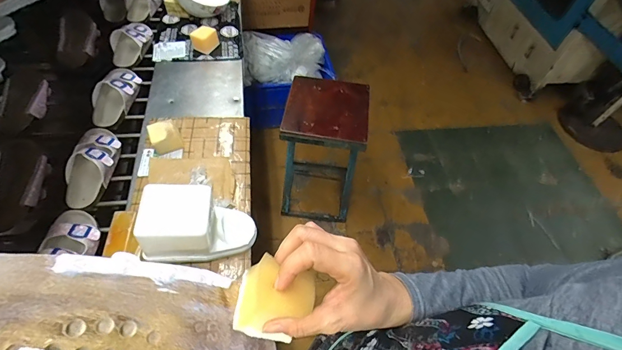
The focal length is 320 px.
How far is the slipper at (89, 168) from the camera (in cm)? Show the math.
Edges: (106, 129), (72, 209)
True size across the line of sight ≈ 19.3 cm
Apparent size = √((106 - 72)² + (209 - 129)²) = 87 px
Distance = focal length × true size / apparent size = 320 × 19.3 / 87 = 71.0 cm
